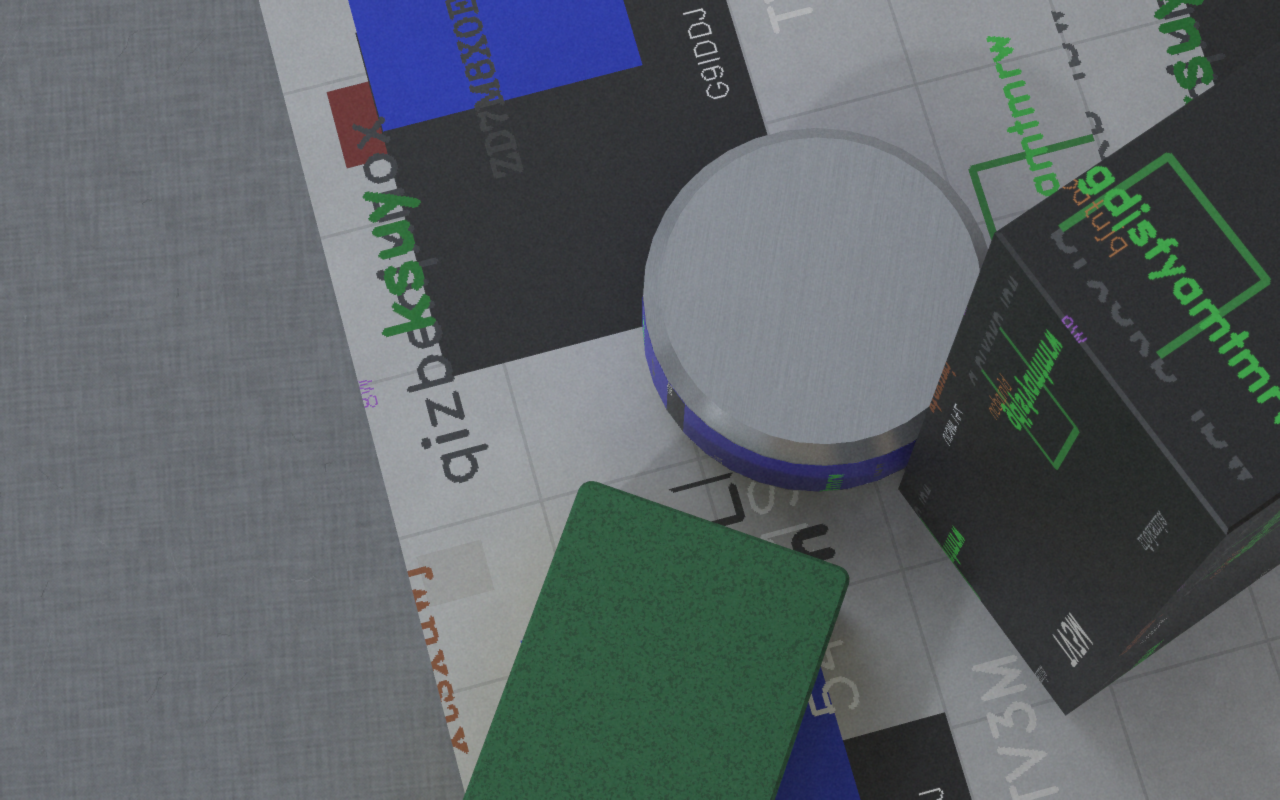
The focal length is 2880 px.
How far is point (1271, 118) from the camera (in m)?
0.53
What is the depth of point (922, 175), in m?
0.70
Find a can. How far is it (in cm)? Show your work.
Position in the image: (808, 305)
Endpoints: (735, 471), (861, 134)
Apparent span = sqrt((861 - 735)^2 + (471 - 134)^2) = 360 px
Actual span: about 8.7 cm
Distance from the camera = focal length * actual span / apparent span = 2880 * 8.7 / 360 = 69.6 cm
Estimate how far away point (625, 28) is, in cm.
74.4
